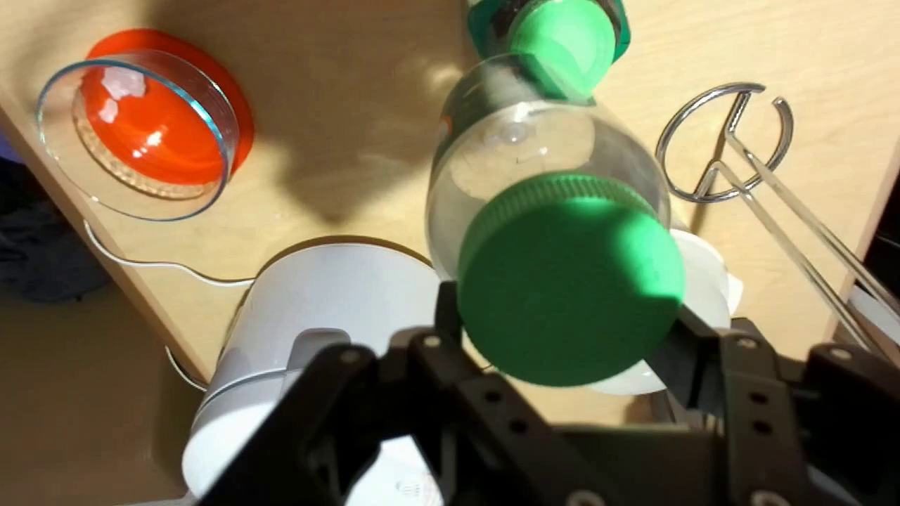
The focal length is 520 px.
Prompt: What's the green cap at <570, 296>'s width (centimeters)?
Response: 5.5

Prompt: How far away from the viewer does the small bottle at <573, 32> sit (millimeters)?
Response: 264

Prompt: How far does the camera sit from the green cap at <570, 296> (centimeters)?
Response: 12.9

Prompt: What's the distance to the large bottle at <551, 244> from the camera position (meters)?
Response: 0.123

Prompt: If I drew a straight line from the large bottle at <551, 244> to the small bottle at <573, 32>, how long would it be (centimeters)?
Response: 18.3

